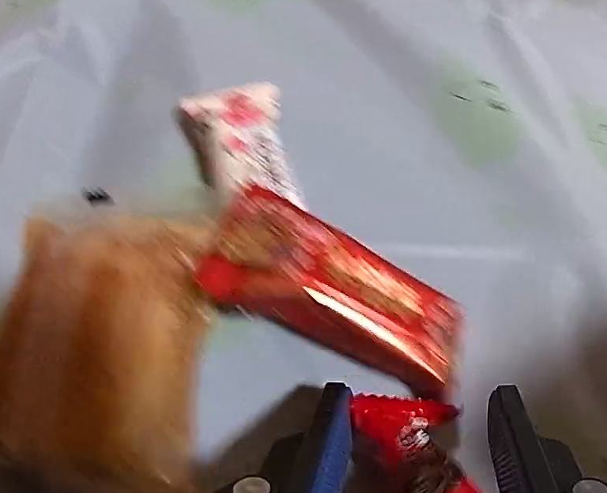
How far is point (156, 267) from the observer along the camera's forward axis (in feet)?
0.387

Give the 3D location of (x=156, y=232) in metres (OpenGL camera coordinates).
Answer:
(-0.039, 0.004, -0.125)

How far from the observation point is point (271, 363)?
0.431 feet

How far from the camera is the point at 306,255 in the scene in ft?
0.411

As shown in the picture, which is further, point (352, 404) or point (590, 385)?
point (590, 385)

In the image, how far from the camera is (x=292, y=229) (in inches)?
5.11

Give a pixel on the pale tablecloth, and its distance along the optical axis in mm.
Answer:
(582, 272), 166 mm

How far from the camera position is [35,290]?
0.382ft

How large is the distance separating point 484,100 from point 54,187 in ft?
0.600

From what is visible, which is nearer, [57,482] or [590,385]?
[57,482]

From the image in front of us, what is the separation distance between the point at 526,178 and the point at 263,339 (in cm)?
12.7

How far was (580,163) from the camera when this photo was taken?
200 mm

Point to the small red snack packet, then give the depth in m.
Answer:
(424,473), 0.100 m

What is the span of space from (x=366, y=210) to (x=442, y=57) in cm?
10.4

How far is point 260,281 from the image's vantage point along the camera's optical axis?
0.395 feet

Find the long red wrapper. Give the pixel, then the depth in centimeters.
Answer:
(337, 291), 12.2 centimeters

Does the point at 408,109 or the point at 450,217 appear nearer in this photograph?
the point at 450,217

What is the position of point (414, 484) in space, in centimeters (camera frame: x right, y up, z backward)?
(2.3, -5.4, -9.9)

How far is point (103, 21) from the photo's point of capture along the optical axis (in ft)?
0.641
